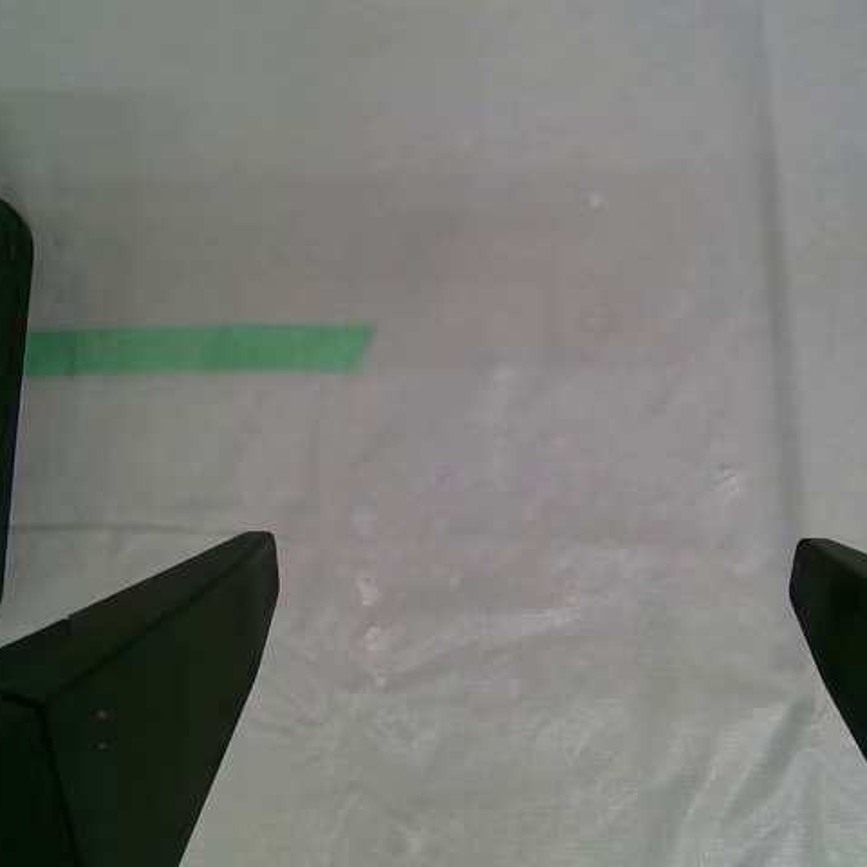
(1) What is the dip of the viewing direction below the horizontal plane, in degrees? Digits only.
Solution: 82
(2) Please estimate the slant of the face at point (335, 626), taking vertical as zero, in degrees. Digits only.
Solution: 90
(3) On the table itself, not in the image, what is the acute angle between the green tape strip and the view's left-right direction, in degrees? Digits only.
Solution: 0
